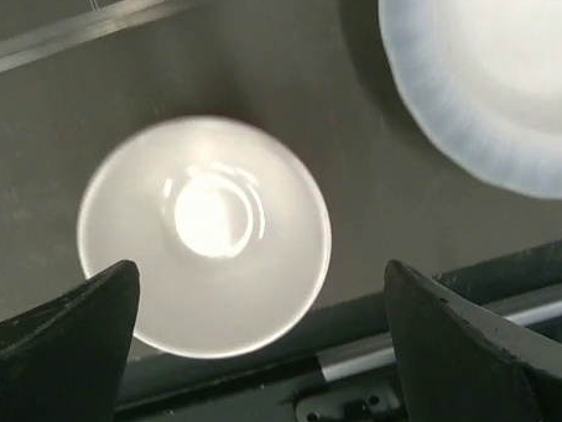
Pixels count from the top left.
Can you see whether point [123, 206] or point [376, 335] is farther from the camera? point [376, 335]
how far away is point [402, 217] from the camera in this shot
In cm, please. Leave out the unit. 28.8
Calculate the distance from point [402, 217] to the white-inside bowl at pixel [203, 235]. In cm, please. Leave out the unit. 11.7
